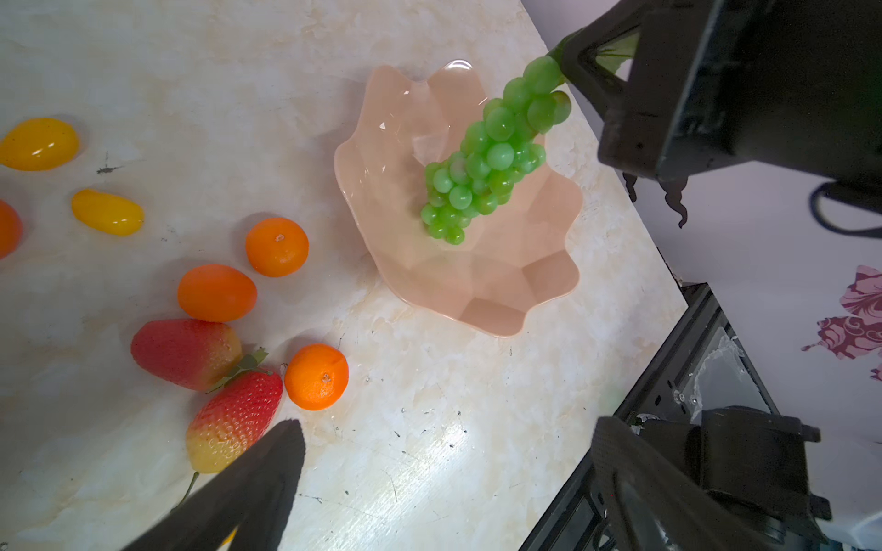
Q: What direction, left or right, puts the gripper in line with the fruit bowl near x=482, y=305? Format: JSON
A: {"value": "right"}
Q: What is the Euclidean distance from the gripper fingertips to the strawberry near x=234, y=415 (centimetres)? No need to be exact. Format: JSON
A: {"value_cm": 16}
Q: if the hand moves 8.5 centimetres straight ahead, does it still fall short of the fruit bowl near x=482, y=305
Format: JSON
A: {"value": true}
